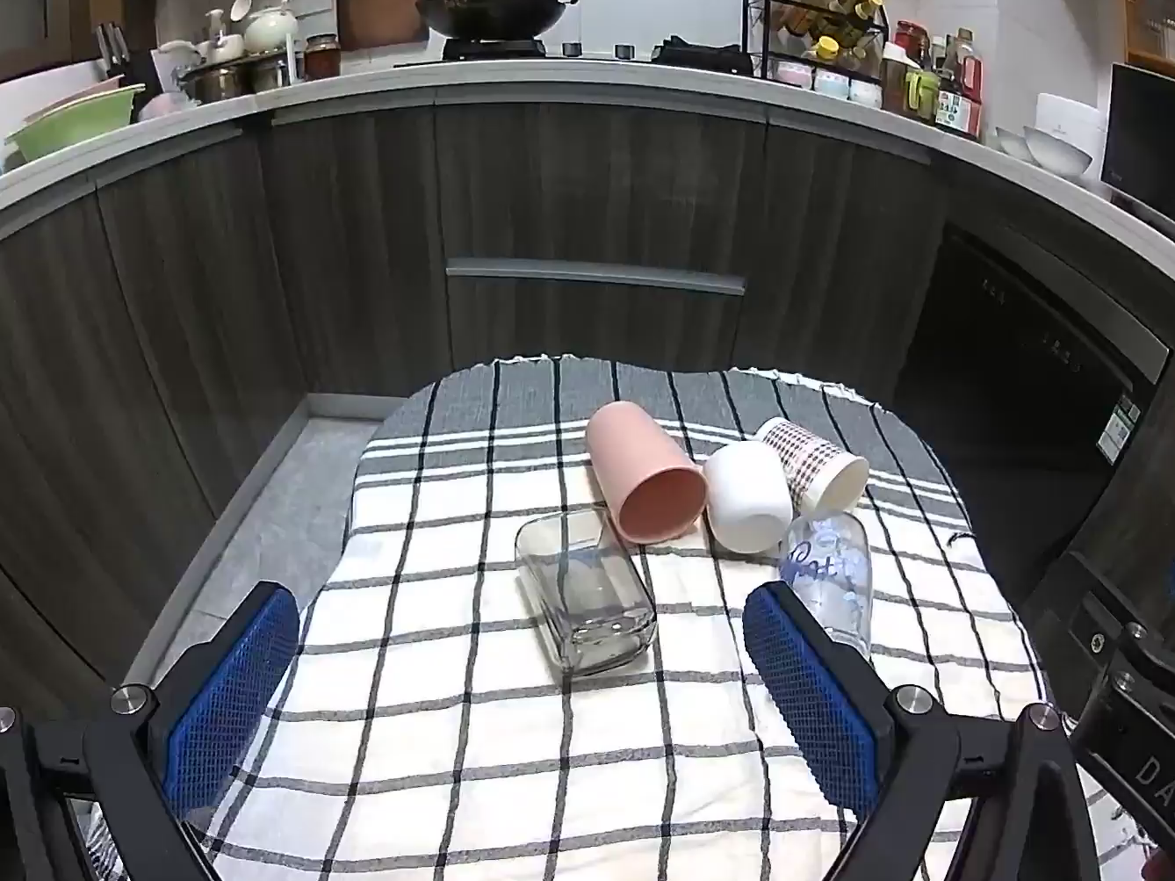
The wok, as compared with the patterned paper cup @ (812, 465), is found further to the left in the image.
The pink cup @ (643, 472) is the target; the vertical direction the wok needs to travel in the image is down.
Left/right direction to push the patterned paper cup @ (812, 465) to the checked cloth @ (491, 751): left.
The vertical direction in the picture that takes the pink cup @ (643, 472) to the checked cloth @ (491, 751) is down.
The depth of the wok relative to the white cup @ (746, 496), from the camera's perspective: farther.
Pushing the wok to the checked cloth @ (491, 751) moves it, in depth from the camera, closer
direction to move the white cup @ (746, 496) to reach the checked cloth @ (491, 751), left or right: left
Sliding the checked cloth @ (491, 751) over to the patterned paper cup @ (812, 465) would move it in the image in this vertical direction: up.
